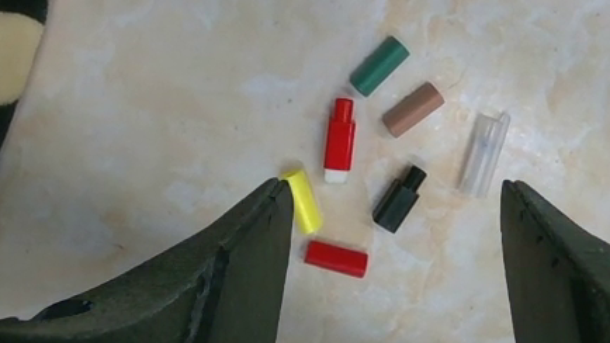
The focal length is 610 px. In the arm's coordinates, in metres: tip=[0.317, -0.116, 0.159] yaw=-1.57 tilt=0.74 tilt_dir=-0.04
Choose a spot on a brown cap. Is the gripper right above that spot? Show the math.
Brown cap: pixel (412, 110)
Where the gripper would land: (384, 123)
Offset right in the picture ≈ 0.013 m
Offset up in the picture ≈ 0.006 m
Picture right, in the arm's axes = (cos(yaw), sin(yaw)) = (cos(-1.57), sin(-1.57)) = (0.001, -1.000)
Picture up, in the arm's axes = (-sin(yaw), cos(yaw)) = (1.000, 0.001)
Move = offset right × picture right + offset up × picture up = 0.013 × (0.001, -1.000) + 0.006 × (1.000, 0.001) = (0.006, -0.013) m
Target = tip + move = (0.317, -0.116) + (0.006, -0.013) = (0.323, -0.129) m
Length of the move = √(0.006² + (-0.013)²) = 0.014 m
Lined up (within 0.02 m)? 0.014 < 0.02, so yes
